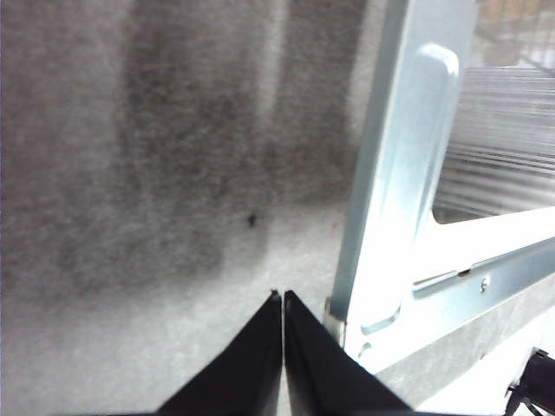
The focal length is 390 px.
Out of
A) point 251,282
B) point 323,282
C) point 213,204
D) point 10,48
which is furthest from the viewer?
point 323,282

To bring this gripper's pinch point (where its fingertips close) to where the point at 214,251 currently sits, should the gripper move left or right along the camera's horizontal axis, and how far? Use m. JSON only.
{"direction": "left", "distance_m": 0.023}

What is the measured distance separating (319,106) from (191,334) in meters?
0.087

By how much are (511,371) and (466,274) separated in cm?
40.8

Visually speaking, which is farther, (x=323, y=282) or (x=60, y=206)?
(x=323, y=282)

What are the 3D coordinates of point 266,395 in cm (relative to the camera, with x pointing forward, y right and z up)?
(8.4, -0.4, -4.0)

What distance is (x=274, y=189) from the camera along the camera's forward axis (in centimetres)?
13.2

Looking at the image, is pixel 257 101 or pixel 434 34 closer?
pixel 434 34

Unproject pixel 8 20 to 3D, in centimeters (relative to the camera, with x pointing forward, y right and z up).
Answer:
(7.5, -5.3, 3.6)

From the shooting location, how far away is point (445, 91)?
9.8cm

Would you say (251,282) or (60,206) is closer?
(60,206)

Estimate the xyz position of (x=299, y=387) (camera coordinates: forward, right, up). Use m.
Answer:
(0.084, 0.003, -0.038)

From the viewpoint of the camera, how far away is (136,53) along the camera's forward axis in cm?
9.2

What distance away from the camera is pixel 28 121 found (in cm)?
8.2

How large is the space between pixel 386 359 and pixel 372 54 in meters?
0.104

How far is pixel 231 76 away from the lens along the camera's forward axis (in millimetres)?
109

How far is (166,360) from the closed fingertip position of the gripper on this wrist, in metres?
0.043

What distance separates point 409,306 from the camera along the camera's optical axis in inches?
4.58

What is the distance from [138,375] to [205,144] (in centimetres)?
7.3

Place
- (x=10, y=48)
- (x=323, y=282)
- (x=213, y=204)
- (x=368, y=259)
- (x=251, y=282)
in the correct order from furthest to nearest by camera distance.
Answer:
1. (x=323, y=282)
2. (x=251, y=282)
3. (x=213, y=204)
4. (x=368, y=259)
5. (x=10, y=48)

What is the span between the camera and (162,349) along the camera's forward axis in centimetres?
12.3

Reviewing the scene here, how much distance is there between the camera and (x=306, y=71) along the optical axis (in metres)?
0.126

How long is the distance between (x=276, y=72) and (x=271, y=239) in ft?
0.183

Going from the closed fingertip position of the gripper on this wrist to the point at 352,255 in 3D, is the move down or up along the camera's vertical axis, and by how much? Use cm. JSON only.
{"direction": "up", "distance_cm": 1.8}

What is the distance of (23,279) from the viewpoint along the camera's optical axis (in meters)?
0.091

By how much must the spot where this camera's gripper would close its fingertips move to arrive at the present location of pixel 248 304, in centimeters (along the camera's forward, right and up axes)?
(1.8, -1.4, -0.5)

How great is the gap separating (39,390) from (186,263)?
0.048 metres
